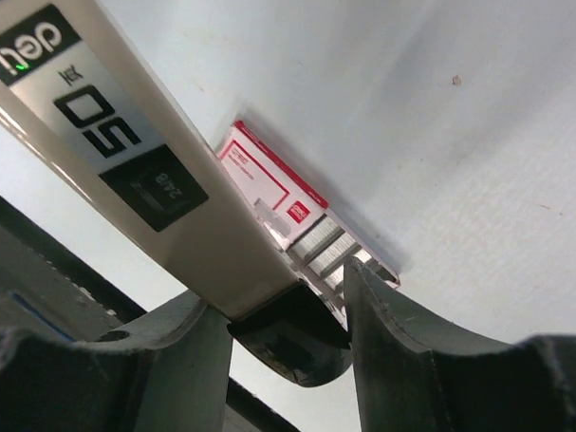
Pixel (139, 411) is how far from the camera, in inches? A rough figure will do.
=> 2 in
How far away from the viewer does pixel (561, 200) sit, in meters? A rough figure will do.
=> 0.17 m
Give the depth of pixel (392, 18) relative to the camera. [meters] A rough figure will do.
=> 0.16 m
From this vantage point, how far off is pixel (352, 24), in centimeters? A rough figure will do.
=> 17 cm
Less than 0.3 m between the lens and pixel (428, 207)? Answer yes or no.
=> yes
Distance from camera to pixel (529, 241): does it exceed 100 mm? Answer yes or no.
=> yes
